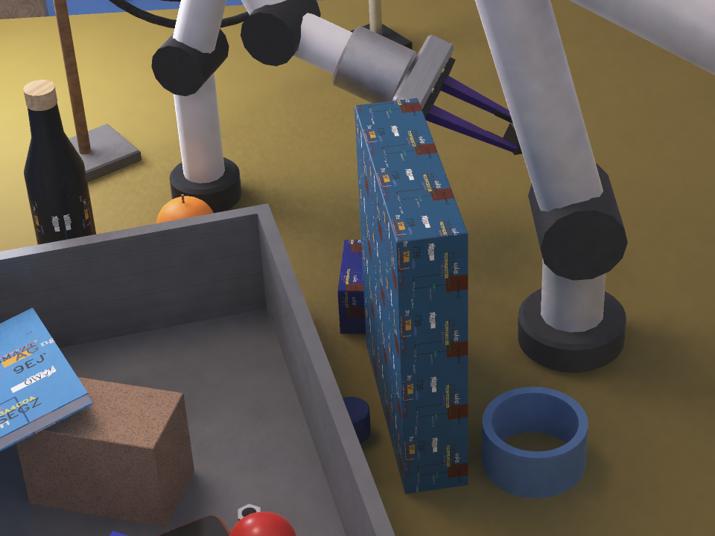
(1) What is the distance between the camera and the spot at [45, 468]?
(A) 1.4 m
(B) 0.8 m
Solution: A
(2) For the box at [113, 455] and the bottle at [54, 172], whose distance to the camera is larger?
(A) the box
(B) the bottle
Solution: B
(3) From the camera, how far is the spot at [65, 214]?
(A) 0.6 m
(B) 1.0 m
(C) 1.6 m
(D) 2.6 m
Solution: C
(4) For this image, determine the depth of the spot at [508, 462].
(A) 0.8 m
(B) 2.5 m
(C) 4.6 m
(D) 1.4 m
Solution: D
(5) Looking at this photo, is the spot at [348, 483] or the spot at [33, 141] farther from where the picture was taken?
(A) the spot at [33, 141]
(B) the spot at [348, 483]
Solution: A
